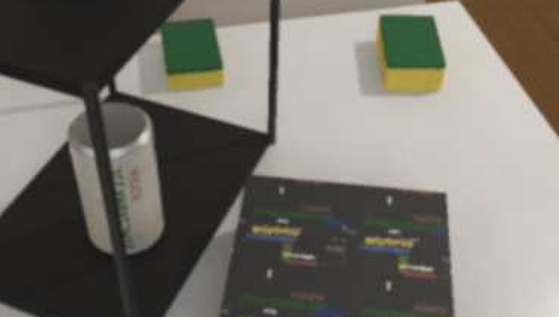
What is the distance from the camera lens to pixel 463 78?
0.881m

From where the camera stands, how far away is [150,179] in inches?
24.58

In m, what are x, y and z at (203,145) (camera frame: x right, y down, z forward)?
(-0.077, -0.013, 0.772)

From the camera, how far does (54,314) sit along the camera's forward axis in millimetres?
618

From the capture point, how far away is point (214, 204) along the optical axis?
713 mm

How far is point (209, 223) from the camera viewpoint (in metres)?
0.696

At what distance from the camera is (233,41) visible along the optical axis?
924 millimetres

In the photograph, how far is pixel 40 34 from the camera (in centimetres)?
45.6

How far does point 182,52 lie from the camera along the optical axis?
85.7 centimetres

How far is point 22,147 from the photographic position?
78.0cm
